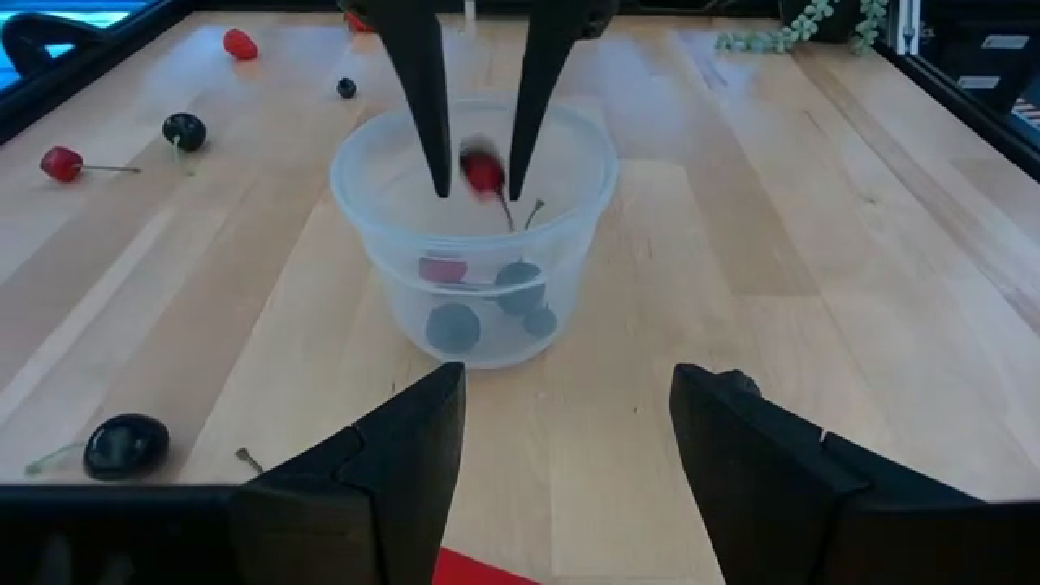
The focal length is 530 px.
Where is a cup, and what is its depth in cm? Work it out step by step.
Location: (472, 268)
Endpoints: (364, 243), (593, 233)
Size in pixels = √((593 − 364)² + (243 − 233)²) = 229 px
True size ≈ 7.9 cm
Depth = focal length × true size / size in pixels = 530 × 7.9 / 229 = 18.3 cm
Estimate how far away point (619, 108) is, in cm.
41.4
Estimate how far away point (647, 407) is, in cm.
21.9
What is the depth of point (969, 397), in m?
0.224
